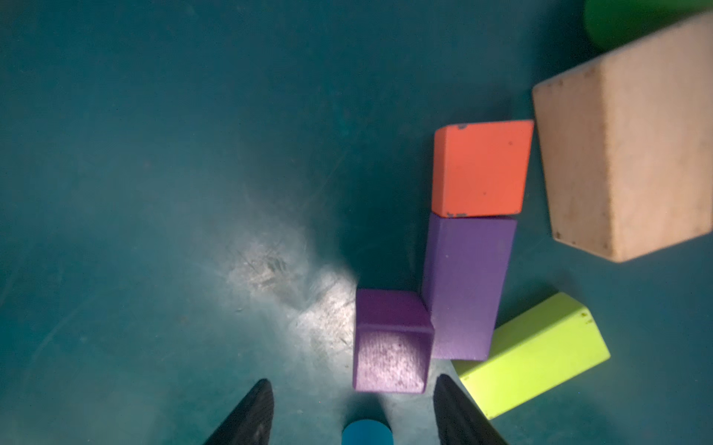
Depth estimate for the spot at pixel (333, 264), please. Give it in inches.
Approximately 4.5 in
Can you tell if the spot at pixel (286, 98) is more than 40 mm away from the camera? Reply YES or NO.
YES
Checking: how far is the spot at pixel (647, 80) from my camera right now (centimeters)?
Approximately 6.7 cm
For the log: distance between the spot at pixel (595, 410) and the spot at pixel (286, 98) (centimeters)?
Approximately 21.3 cm
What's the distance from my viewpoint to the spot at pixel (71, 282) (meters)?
Approximately 0.122 m
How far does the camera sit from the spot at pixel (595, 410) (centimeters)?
Approximately 13.5 cm
